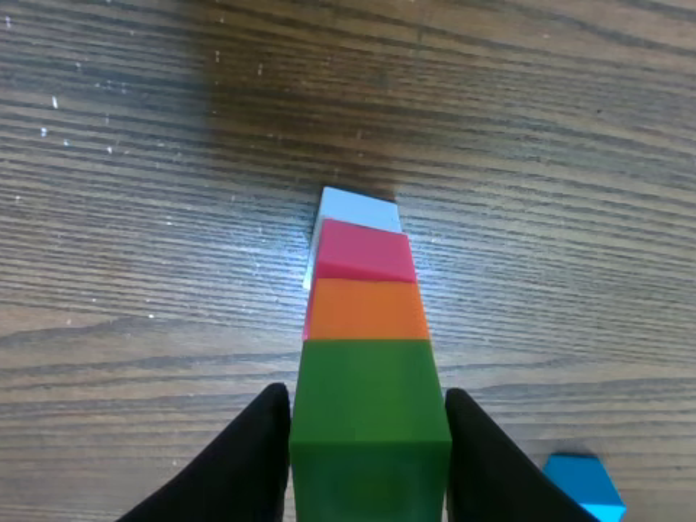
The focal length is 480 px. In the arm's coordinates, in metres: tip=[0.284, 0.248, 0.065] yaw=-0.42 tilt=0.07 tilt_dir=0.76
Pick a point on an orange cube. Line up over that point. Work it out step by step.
Orange cube: pixel (366, 308)
Where the gripper would land: (364, 411)
Error right in the image ≈ -0.001 m
Error up in the image ≈ 0.016 m
Image right, in the arm's axes = (cos(yaw), sin(yaw)) = (cos(-0.42), sin(-0.42)) = (0.913, -0.408)
Image up, in the arm's axes = (-sin(yaw), cos(yaw)) = (0.408, 0.913)
Move = error right × image right + error up × image up = -0.001 × (0.913, -0.408) + 0.016 × (0.408, 0.913) = (0.006, 0.015) m
New position = tip + move = (0.284, 0.248) + (0.006, 0.015) = (0.290, 0.263) m
Distance to move = √(0.006² + 0.015²) = 0.016 m
Lined up before moving (within 0.02 m)? 0.016 < 0.02, so yes
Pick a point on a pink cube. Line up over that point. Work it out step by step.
Pink cube: pixel (364, 254)
Where the gripper would land: (364, 411)
Error right in the image ≈ 0.000 m
Error up in the image ≈ 0.020 m
Image right, in the arm's axes = (cos(yaw), sin(yaw)) = (cos(-0.42), sin(-0.42)) = (0.913, -0.408)
Image up, in the arm's axes = (-sin(yaw), cos(yaw)) = (0.408, 0.913)
Move = error right × image right + error up × image up = 0.000 × (0.913, -0.408) + 0.020 × (0.408, 0.913) = (0.008, 0.018) m
New position = tip + move = (0.284, 0.248) + (0.008, 0.018) = (0.292, 0.266) m
Distance to move = √(0.008² + 0.018²) = 0.01970 m
Lined up before moving (within 0.02 m)? 0.01970 < 0.02, so yes
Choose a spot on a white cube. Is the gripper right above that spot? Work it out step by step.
White cube: pixel (358, 208)
Where the gripper would land: (364, 411)
Error right in the image ≈ -0.002 m
Error up in the image ≈ 0.022 m
Image right, in the arm's axes = (cos(yaw), sin(yaw)) = (cos(-0.42), sin(-0.42)) = (0.913, -0.408)
Image up, in the arm's axes = (-sin(yaw), cos(yaw)) = (0.408, 0.913)
Move = error right × image right + error up × image up = -0.002 × (0.913, -0.408) + 0.022 × (0.408, 0.913) = (0.007, 0.021) m
New position = tip + move = (0.284, 0.248) + (0.007, 0.021) = (0.291, 0.269) m
Distance to move = √(0.007² + 0.021²) = 0.022 m
Lined up (within 0.02 m)? 0.022 ≥ 0.02, so no
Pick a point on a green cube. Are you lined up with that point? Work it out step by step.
Green cube: pixel (366, 380)
Where the gripper would land: (364, 411)
Error right in the image ≈ 0.000 m
Error up in the image ≈ 0.013 m
Image right, in the arm's axes = (cos(yaw), sin(yaw)) = (cos(-0.42), sin(-0.42)) = (0.913, -0.408)
Image up, in the arm's axes = (-sin(yaw), cos(yaw)) = (0.408, 0.913)
Move = error right × image right + error up × image up = 0.000 × (0.913, -0.408) + 0.013 × (0.408, 0.913) = (0.005, 0.012) m
New position = tip + move = (0.284, 0.248) + (0.005, 0.012) = (0.289, 0.260) m
Distance to move = √(0.005² + 0.012²) = 0.013 m
Lined up (within 0.02 m)? 0.013 < 0.02, so yes
